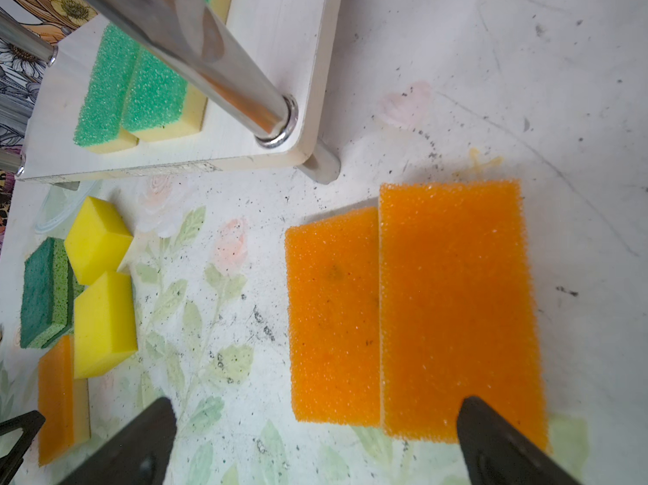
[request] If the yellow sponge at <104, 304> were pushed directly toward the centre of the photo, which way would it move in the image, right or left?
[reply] right
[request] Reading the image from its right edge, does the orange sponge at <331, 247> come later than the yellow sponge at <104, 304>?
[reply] no
